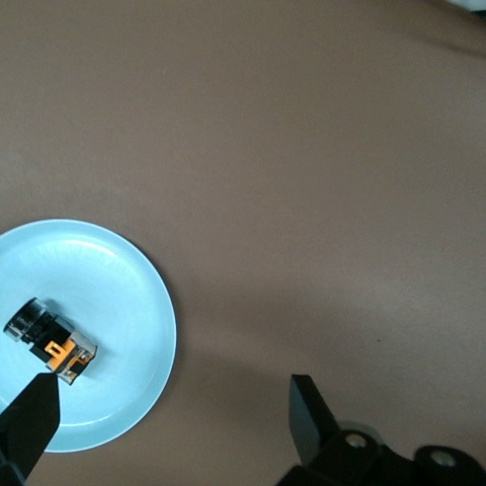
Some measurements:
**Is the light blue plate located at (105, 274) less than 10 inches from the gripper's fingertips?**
yep

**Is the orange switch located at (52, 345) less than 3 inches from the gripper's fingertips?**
nope

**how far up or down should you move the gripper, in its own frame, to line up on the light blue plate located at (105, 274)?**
up: 1.0 inches

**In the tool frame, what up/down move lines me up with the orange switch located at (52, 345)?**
down: 0.9 inches

